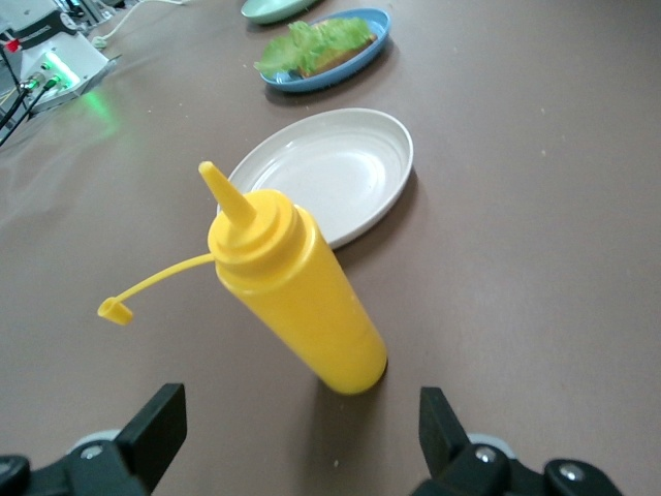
Consider two statements: the yellow squeeze bottle located at (x=274, y=258) is to the right of the small cap located at (x=114, y=310), and the yellow squeeze bottle located at (x=274, y=258) is to the left of the small cap located at (x=114, y=310). Which statement holds, the first claim or the second claim?
Answer:
The first claim
In an upside-down mirrored copy of this picture, flipped only top to bottom, which half holds the small cap located at (x=114, y=310): right or left?
Answer:
Left
